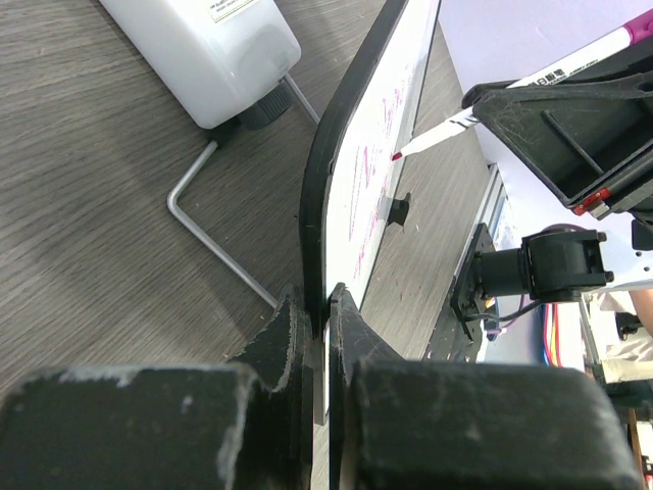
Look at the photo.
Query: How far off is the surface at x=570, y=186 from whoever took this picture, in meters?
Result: I'd estimate 0.227 meters.
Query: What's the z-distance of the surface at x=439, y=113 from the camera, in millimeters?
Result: Close to 570 millimeters.
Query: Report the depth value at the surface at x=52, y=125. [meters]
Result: Depth: 0.174 meters.
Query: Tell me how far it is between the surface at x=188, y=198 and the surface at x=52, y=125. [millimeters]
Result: Best guess: 70 millimeters.
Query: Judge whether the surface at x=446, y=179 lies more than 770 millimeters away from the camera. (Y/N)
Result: N
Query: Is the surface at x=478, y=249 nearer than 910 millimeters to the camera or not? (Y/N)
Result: Y
